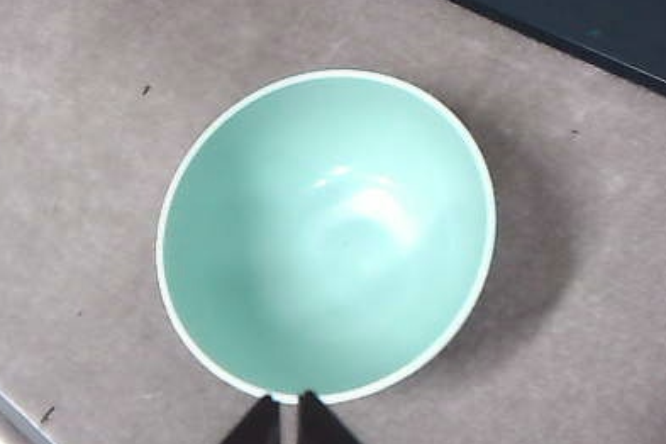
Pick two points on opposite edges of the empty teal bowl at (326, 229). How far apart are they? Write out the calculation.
Physical size ≈ 11.8 cm
Edge pixels: (160, 220), (492, 249)
Size in the image = sqrt((492 - 160)^2 + (249 - 220)^2) = 333 px
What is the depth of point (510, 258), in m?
0.293
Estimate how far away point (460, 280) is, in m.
0.258
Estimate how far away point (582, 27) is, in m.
0.305
